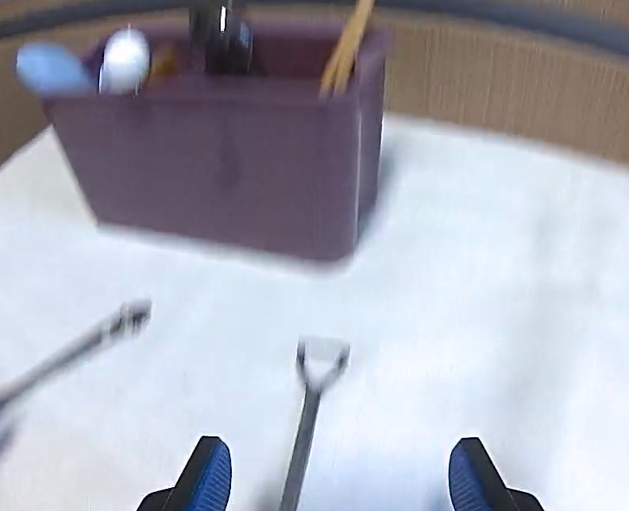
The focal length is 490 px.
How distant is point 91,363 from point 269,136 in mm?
134

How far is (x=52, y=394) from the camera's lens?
0.202 meters

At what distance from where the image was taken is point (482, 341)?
8.30 inches

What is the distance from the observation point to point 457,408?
18.6cm

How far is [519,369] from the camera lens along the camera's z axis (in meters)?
0.197

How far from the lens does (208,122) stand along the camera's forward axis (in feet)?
0.688

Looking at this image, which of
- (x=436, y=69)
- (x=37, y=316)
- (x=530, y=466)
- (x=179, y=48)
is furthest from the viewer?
(x=436, y=69)

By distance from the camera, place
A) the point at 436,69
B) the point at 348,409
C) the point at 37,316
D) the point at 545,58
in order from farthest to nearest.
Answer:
the point at 436,69 → the point at 545,58 → the point at 37,316 → the point at 348,409

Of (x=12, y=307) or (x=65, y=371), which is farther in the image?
(x=12, y=307)

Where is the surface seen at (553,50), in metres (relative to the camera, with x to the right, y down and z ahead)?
(0.166, -0.152, 0.298)

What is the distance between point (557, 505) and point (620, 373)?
7.5 cm

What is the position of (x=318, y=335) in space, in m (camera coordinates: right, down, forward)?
(0.002, 0.036, 0.221)

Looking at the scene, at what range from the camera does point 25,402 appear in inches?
7.85

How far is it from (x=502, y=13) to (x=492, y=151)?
0.104m

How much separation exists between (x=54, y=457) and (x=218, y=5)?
0.235 meters

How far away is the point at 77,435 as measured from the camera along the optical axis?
0.186 m

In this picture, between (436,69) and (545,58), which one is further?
(436,69)

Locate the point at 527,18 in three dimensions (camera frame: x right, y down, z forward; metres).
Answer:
(0.146, -0.173, 0.295)

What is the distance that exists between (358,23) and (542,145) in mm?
205

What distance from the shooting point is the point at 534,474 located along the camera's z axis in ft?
0.520

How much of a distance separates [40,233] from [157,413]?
18.2 cm

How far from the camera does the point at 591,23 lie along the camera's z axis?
0.903ft

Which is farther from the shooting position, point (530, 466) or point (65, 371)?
point (65, 371)
